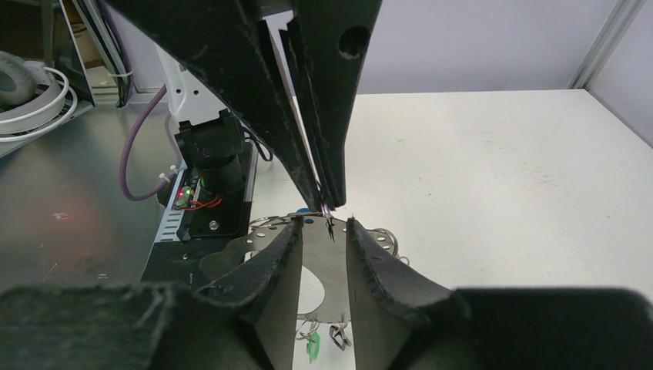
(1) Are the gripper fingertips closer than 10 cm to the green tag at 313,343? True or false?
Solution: false
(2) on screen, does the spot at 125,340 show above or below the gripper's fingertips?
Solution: below
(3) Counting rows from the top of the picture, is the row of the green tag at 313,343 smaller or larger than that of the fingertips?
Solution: larger
